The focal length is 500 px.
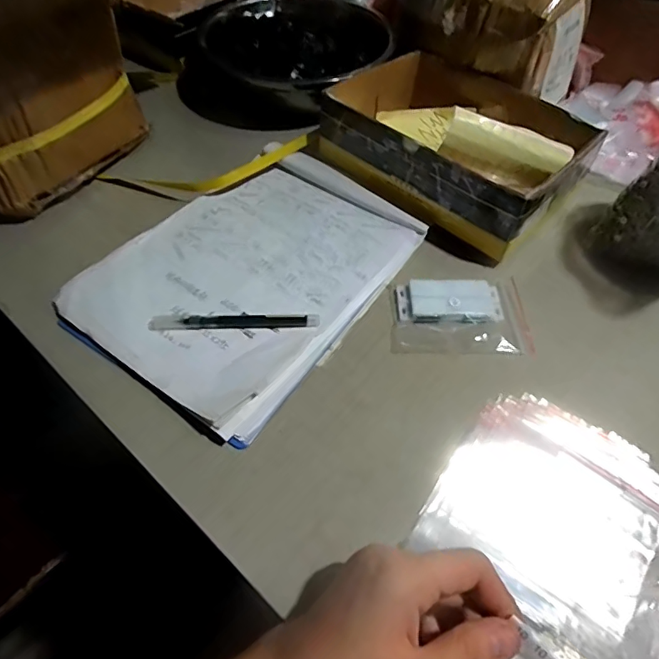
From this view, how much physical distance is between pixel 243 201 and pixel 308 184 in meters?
0.071

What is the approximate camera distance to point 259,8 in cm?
65.6

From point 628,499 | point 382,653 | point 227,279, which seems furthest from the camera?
point 227,279

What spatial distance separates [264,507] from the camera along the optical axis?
0.347m

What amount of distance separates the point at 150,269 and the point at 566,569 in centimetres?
39.9

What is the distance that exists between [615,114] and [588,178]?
3.52 inches

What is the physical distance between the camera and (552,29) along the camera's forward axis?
0.515m

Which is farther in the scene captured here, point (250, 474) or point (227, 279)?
point (227, 279)

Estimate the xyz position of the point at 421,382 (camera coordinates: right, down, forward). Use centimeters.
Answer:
(7.6, 4.4, 40.7)

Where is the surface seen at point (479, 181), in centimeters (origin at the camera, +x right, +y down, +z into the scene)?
(13.3, -13.2, 43.9)

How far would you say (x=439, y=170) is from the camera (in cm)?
46.0

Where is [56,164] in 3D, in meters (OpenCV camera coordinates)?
(-0.272, -0.164, 0.496)

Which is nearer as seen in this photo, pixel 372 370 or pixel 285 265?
pixel 372 370

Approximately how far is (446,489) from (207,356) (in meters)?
0.208

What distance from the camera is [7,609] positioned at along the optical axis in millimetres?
547

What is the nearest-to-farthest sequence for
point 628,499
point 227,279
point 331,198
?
point 628,499
point 227,279
point 331,198

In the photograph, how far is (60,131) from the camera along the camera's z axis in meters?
0.476

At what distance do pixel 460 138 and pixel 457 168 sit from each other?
0.031 metres

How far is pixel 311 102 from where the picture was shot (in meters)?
0.591

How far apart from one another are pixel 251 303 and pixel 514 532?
27.2 cm

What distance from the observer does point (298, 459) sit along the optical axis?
1.203 feet

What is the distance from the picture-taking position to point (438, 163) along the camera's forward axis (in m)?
0.458

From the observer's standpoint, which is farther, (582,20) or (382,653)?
(582,20)
